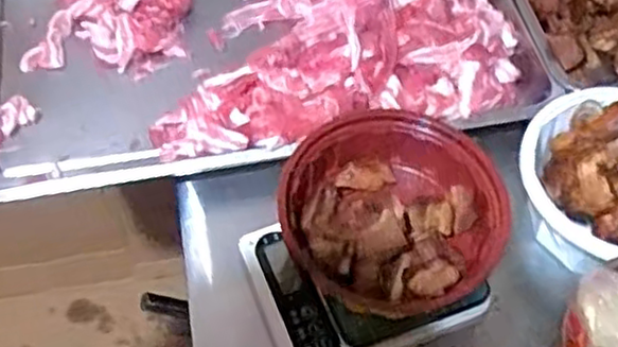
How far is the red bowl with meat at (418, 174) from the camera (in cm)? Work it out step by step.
Edges: (277, 215), (512, 215)
Physical size ≈ 19.0 cm
Size in pixels = 512 - 277 = 235 px
Focal length ≈ 740 px
Distance = focal length * physical size / size in pixels = 740 * 19.0 / 235 = 59.8 cm
